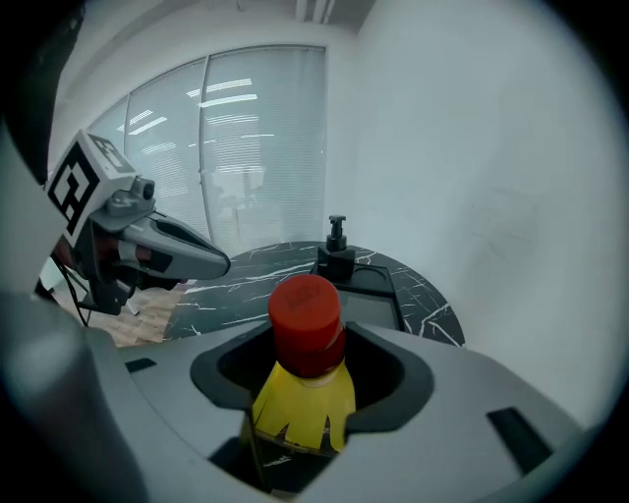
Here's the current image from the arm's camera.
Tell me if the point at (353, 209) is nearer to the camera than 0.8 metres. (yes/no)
No

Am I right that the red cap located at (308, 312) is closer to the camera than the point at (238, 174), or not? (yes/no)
Yes

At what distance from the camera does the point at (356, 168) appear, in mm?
1011

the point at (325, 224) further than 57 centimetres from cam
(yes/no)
Yes

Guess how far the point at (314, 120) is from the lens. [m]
1.003

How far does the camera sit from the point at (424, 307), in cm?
34.2

